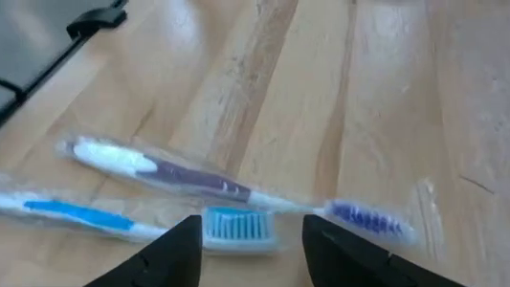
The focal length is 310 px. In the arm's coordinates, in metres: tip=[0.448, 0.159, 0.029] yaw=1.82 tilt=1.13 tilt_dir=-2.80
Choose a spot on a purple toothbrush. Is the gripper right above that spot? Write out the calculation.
Purple toothbrush: at (203, 179)
Spot straight below the gripper: (259, 258)
Gap right in the picture ≈ -0.024 m
Gap up in the picture ≈ 0.043 m
Picture right, in the arm's axes = (cos(yaw), sin(yaw)) = (cos(1.82), sin(1.82)) = (-0.247, 0.969)
Picture up, in the arm's axes = (-sin(yaw), cos(yaw)) = (-0.969, -0.247)
Move = gap right × picture right + gap up × picture up = -0.024 × (-0.247, 0.969) + 0.043 × (-0.969, -0.247) = (-0.036, -0.034) m
Goal = tip + move = (0.448, 0.159) + (-0.036, -0.034) = (0.412, 0.125) m
Distance to move = √((-0.036)² + (-0.034)²) = 0.050 m
Lined up (within 0.02 m)? 0.050 ≥ 0.02, so no
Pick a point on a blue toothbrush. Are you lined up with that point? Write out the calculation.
Blue toothbrush: at (82, 212)
Spot straight below the gripper: (259, 258)
Gap right in the picture ≈ -0.084 m
Gap up in the picture ≈ 0.028 m
Picture right, in the arm's axes = (cos(yaw), sin(yaw)) = (cos(1.82), sin(1.82)) = (-0.247, 0.969)
Picture up, in the arm's axes = (-sin(yaw), cos(yaw)) = (-0.969, -0.247)
Move = gap right × picture right + gap up × picture up = -0.084 × (-0.247, 0.969) + 0.028 × (-0.969, -0.247) = (-0.006, -0.088) m
Goal = tip + move = (0.448, 0.159) + (-0.006, -0.088) = (0.442, 0.071) m
Distance to move = √((-0.006)² + (-0.088)²) = 0.088 m
Lined up (within 0.02 m)? 0.088 ≥ 0.02, so no
